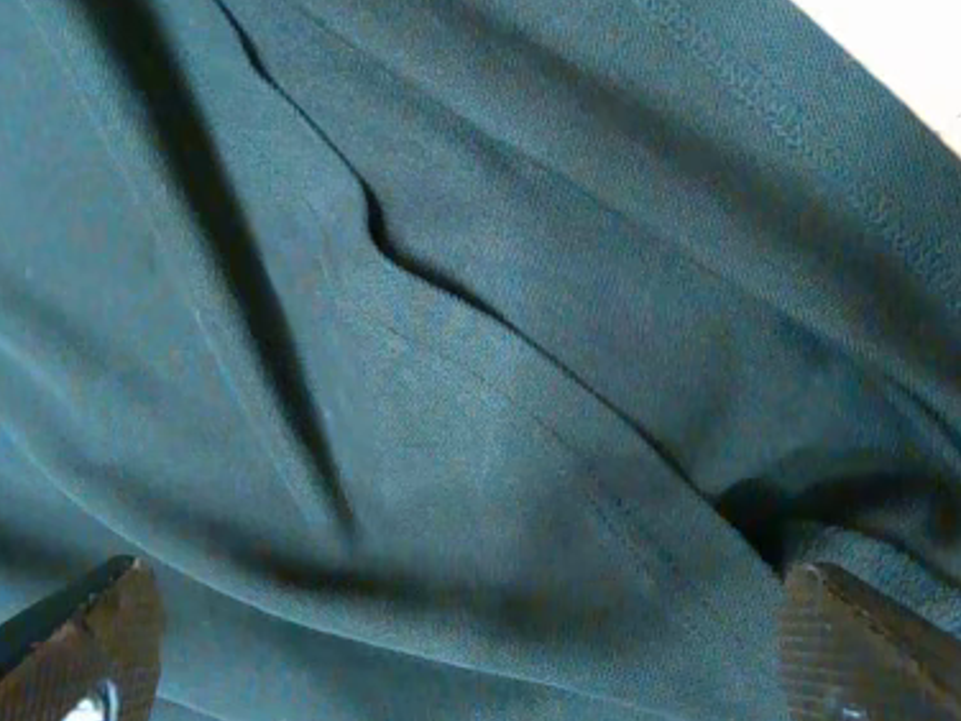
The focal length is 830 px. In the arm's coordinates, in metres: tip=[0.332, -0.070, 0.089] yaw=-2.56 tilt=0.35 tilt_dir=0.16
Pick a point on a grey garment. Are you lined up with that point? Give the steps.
Grey garment: at (307, 228)
Spot straight below the gripper: (607, 340)
Offset right in the picture ≈ -0.073 m
Offset up in the picture ≈ 0.019 m
Picture right, in the arm's axes = (cos(yaw), sin(yaw)) = (cos(-2.56), sin(-2.56)) = (-0.836, -0.549)
Picture up, in the arm's axes = (-sin(yaw), cos(yaw)) = (0.549, -0.836)
Move = offset right × picture right + offset up × picture up = -0.073 × (-0.836, -0.549) + 0.019 × (0.549, -0.836) = (0.071, 0.024) m
Target = tip + move = (0.332, -0.070) + (0.071, 0.024) = (0.403, -0.046) m
Length of the move = √(0.071² + 0.024²) = 0.075 m
Lined up (within 0.02 m)? 0.075 ≥ 0.02, so no
